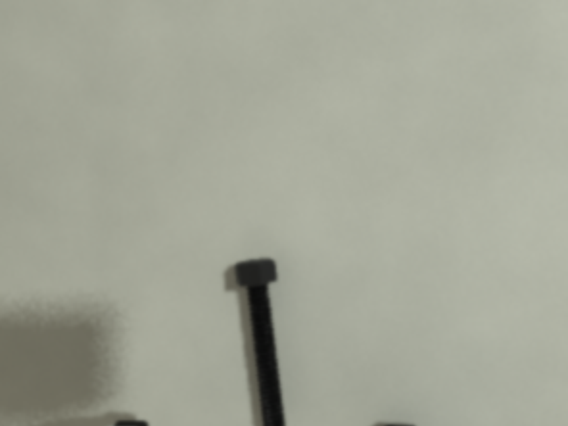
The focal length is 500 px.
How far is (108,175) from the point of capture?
0.451 ft

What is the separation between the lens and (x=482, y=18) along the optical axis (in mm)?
111

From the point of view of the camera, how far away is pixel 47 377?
5.76 inches

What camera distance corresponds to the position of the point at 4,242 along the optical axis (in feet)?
0.48

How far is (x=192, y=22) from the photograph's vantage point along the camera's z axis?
12.9cm

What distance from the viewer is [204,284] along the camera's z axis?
132 mm

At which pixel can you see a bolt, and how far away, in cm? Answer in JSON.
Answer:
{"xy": [263, 340], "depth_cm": 12.0}

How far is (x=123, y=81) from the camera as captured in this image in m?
0.14
